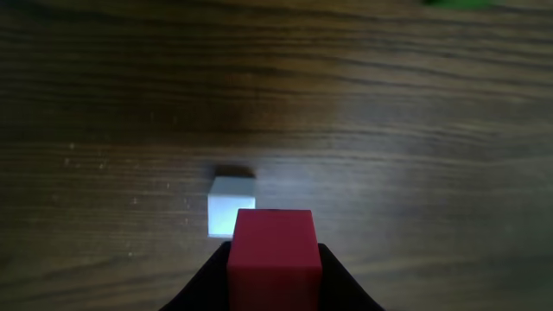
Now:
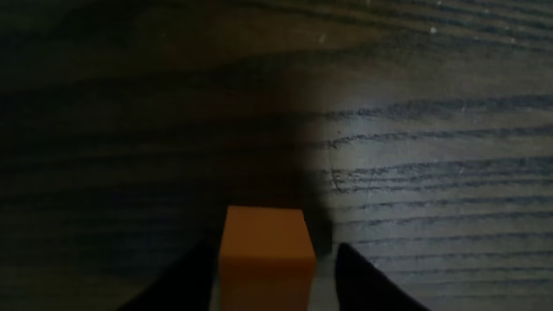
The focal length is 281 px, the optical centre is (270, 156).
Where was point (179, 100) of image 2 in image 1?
[33, 286]
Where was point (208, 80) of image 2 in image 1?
[43, 278]
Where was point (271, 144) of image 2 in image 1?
[78, 297]
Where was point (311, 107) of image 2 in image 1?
[90, 283]
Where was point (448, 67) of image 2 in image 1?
[143, 264]
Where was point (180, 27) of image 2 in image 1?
[25, 262]
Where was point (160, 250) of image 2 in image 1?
out of view
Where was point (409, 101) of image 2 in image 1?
[132, 277]
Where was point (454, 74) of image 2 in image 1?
[147, 266]
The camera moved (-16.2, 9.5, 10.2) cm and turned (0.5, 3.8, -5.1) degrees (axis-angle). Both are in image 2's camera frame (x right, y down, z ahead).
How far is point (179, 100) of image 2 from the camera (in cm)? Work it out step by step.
Match in image 1: (33, 286)
Lens distortion: small
With the camera's turn undone = (33, 286) rotated by (-0.5, -3.8, 5.1) degrees = (-14, 273)
Parallax in x = -14 - 179 = -193 px
Pixels from centre = -14 - 270 = -284 px
Depth = (focal length × move right - pixels from centre × move ahead) / parallax = (281 × (-16.2) - (-284) × 10.2) / (-193) = (-4552.2 - (-2896.8)) / (-193) = -1655.4 / (-193) = 8.6 cm
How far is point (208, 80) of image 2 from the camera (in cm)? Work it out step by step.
Match in image 1: (43, 278)
Lens distortion: small
With the camera's turn undone = (43, 278) rotated by (-0.5, -3.8, 5.1) degrees = (-2, 266)
Parallax in x = -2 - 208 = -210 px
Pixels from centre = -2 - 270 = -272 px
Depth = (focal length × move right - pixels from centre × move ahead) / parallax = (281 × (-16.2) - (-272) × 10.2) / (-210) = (-4552.2 - (-2774.4)) / (-210) = -1777.8 / (-210) = 8.5 cm
